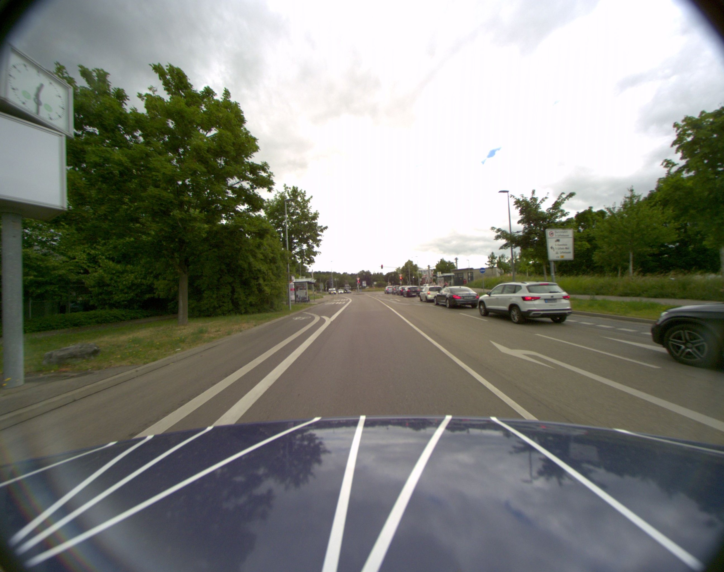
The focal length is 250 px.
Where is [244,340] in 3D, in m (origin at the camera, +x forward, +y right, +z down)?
(8.78, -4.10, 1.77)

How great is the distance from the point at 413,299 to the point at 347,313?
16100 millimetres

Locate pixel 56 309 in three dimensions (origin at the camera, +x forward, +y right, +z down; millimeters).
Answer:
(19915, -24035, 1649)

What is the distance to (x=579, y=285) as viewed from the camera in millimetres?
20224

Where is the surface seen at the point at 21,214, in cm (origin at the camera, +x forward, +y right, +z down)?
(392, -527, -115)

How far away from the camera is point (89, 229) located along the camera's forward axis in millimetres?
9000

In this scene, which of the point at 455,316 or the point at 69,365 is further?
the point at 455,316

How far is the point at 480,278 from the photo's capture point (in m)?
43.4

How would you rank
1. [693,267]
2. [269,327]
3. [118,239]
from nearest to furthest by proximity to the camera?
1. [118,239]
2. [269,327]
3. [693,267]

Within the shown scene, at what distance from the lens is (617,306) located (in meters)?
12.4

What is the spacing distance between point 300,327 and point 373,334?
376 cm

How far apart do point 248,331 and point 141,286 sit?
13204 mm

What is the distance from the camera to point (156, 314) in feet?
60.0

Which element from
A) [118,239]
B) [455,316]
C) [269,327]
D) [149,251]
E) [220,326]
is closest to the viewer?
[118,239]

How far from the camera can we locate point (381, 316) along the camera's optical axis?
566 inches

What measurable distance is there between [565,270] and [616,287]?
1788 cm

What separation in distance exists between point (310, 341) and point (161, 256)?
6636 mm

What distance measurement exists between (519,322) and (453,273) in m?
46.6

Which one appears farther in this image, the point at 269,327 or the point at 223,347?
the point at 269,327

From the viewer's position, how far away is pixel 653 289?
14.7 m

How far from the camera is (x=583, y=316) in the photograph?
11.2 meters

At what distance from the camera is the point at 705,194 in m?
8.11

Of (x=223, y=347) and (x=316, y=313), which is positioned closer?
(x=223, y=347)
